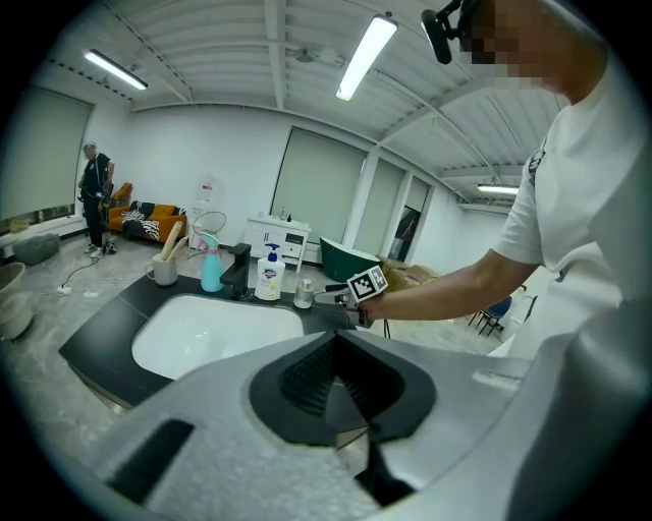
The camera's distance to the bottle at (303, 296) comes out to 0.52 m.
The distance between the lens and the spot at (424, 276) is 2.61 m.
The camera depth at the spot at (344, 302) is 0.42 m.
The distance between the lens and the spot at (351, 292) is 0.39 m.
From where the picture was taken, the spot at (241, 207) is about 2.54 m away.
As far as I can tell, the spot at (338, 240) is 3.31 m from the camera.
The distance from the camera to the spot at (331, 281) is 2.69 m.
